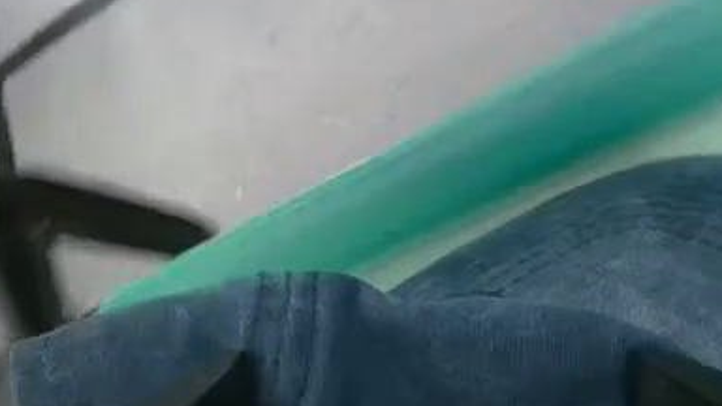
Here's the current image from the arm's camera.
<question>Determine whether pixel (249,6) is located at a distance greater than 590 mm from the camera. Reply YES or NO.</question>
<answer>YES</answer>
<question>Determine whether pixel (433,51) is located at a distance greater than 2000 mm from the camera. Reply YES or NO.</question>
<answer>NO</answer>
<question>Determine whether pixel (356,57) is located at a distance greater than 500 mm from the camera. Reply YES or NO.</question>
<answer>YES</answer>
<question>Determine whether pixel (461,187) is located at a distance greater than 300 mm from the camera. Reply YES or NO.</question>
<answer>NO</answer>
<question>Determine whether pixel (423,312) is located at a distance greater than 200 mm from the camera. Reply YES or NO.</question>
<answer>NO</answer>
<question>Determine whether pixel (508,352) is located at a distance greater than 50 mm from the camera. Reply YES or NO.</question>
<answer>YES</answer>
